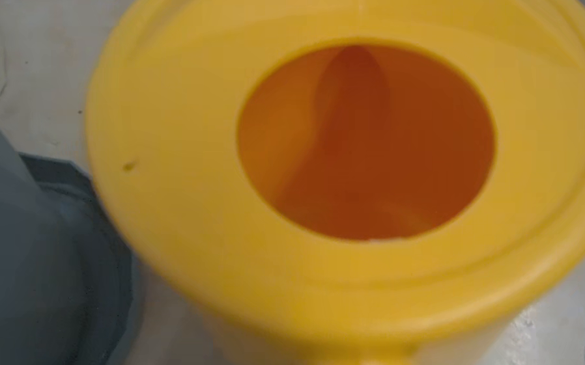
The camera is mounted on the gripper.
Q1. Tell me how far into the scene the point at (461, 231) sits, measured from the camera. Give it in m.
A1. about 0.063 metres

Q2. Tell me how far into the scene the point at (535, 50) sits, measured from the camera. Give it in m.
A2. about 0.078 metres

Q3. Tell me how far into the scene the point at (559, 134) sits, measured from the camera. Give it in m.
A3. about 0.070 metres

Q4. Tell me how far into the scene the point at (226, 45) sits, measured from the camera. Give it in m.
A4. about 0.087 metres

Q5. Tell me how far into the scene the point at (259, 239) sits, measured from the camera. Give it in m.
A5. about 0.065 metres

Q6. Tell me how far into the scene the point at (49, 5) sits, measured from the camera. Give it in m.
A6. about 0.277 metres

